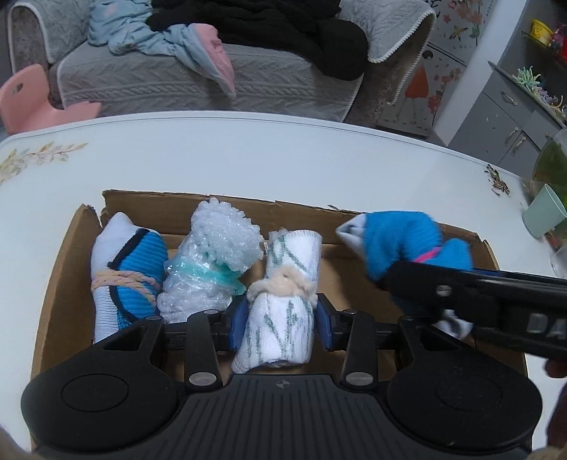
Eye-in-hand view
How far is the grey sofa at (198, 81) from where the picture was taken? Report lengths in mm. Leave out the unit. 757
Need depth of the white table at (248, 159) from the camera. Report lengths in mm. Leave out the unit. 256
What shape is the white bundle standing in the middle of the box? It is roughly cylindrical, pinched in by a tie around its middle.
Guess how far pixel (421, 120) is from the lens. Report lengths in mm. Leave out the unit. 1269
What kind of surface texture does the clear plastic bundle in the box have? Bubbly, like bubble wrap
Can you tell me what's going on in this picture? A black gripper is over an open cardboard box of tied, rolled-up bundles on a white table, with a sofa covered in clothes behind it.
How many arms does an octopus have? An octopus has eight arms.
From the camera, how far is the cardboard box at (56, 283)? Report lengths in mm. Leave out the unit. 100
